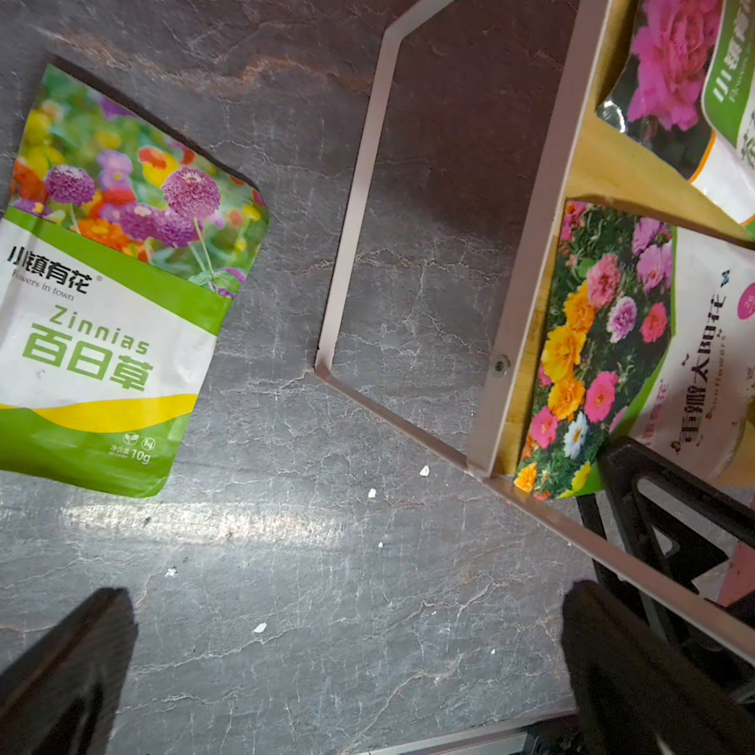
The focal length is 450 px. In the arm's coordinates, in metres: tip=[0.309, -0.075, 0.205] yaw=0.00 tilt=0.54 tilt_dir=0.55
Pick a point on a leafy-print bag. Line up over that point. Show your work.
Leafy-print bag: at (749, 27)
Going straight down, the gripper lands at: (199, 384)
Gap right in the image ≈ 0.177 m
Gap up in the image ≈ 0.143 m
Image right, in the arm's axes = (cos(yaw), sin(yaw)) = (cos(0.00), sin(0.00)) = (1.000, 0.000)
Image up, in the arm's axes = (-sin(yaw), cos(yaw)) = (0.000, 1.000)
Move = gap right × image right + gap up × image up = 0.177 × (1.000, 0.000) + 0.143 × (0.000, 1.000) = (0.177, 0.143) m
Goal = tip + move = (0.309, -0.075) + (0.177, 0.143) = (0.486, 0.068) m
Length of the move = √(0.177² + 0.143²) = 0.228 m
Lined up before moving (within 0.02 m)? 0.228 ≥ 0.02, so no
